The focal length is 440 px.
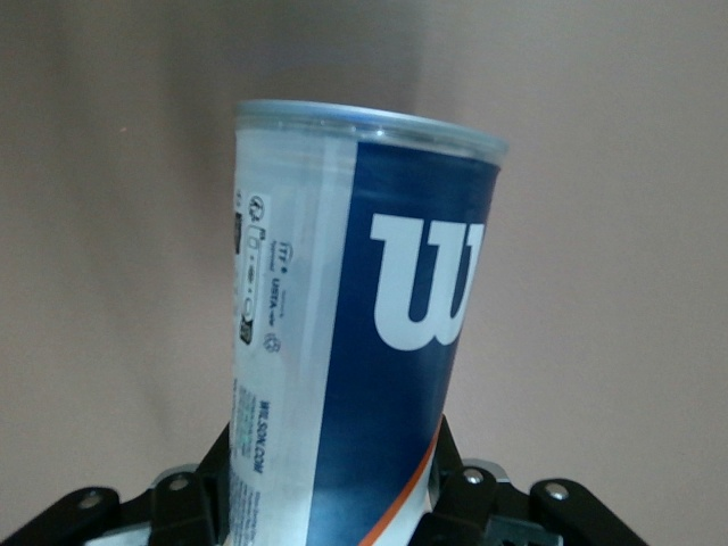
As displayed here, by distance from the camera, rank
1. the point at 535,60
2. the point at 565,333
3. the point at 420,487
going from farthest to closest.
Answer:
the point at 565,333 > the point at 535,60 > the point at 420,487

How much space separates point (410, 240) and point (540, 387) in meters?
0.188

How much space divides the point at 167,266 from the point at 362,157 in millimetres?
181

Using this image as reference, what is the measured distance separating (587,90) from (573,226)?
0.069 meters

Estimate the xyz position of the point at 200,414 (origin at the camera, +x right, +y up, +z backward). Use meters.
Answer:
(-0.096, -0.081, -0.253)

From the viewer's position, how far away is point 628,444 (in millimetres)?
256

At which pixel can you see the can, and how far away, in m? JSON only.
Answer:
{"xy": [364, 284], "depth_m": 0.101}

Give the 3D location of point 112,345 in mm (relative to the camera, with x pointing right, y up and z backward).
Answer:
(-143, -40, -245)

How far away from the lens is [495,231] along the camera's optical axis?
0.768 feet

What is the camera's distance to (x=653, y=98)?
222 mm

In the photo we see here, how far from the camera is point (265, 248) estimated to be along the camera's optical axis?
0.104m

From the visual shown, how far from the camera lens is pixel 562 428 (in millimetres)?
254

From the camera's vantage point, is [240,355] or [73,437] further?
[73,437]

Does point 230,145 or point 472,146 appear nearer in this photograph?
point 472,146

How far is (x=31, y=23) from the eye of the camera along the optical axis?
21.4 cm

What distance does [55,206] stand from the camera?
23.2 centimetres

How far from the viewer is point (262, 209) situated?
10.3 centimetres

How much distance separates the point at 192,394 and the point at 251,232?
180mm
